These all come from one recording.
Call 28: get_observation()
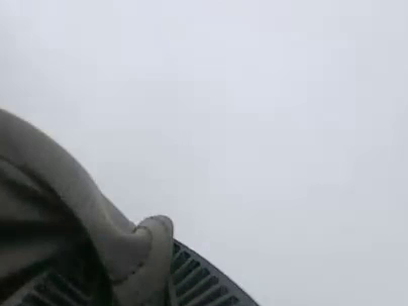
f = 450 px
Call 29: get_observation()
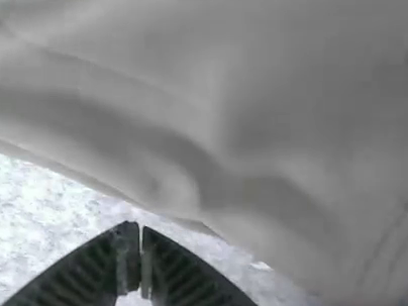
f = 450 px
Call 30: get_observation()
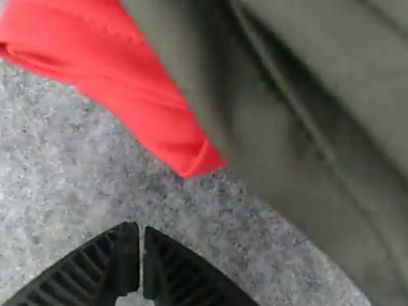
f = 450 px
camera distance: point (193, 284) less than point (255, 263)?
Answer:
yes
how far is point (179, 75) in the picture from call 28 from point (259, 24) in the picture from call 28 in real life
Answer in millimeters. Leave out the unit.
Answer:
102
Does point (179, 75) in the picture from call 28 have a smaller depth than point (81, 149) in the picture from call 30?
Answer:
no
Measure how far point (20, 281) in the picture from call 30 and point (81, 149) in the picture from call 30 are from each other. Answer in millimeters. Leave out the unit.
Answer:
43
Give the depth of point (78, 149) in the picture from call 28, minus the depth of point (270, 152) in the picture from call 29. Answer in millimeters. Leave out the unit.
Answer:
394
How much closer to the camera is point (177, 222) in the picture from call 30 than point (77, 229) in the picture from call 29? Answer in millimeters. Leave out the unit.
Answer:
51
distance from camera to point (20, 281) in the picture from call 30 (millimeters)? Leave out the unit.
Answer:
132
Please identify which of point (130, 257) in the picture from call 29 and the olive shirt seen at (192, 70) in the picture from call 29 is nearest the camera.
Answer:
point (130, 257) in the picture from call 29
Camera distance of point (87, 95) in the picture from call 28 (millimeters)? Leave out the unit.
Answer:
524
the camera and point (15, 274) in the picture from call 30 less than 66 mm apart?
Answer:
no
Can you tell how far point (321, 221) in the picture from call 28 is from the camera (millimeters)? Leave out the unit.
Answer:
570
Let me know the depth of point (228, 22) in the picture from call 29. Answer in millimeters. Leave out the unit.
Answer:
136
